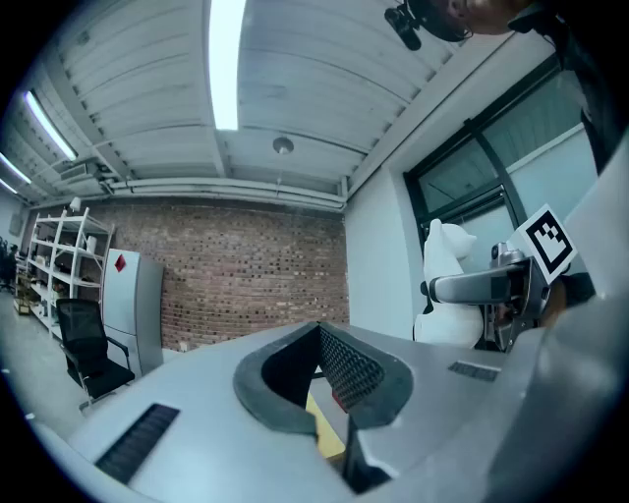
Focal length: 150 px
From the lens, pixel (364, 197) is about 1.92 metres away.
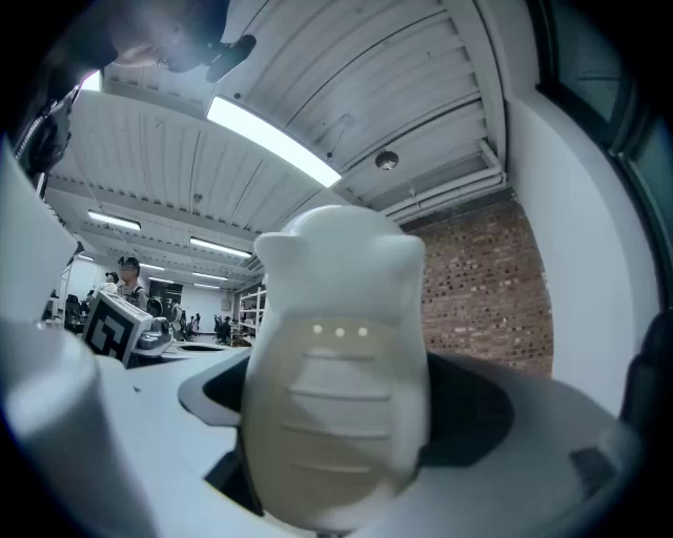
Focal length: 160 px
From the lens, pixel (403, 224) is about 2.05 metres away.
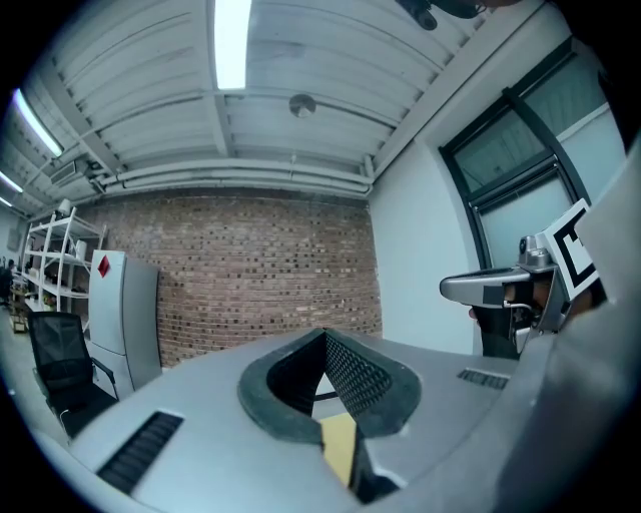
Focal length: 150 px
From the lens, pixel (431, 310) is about 1.11 metres away.
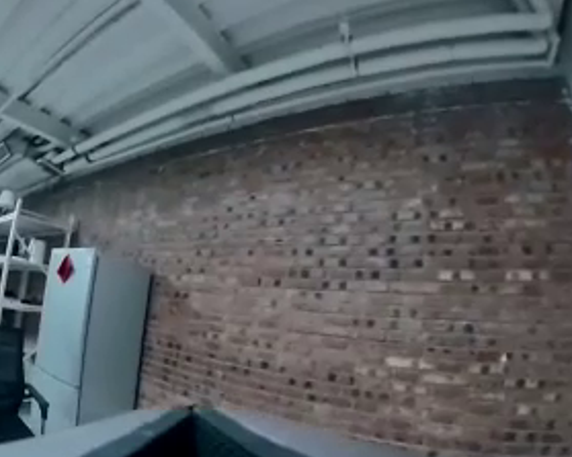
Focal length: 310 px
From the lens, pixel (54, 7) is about 1.26 metres away.
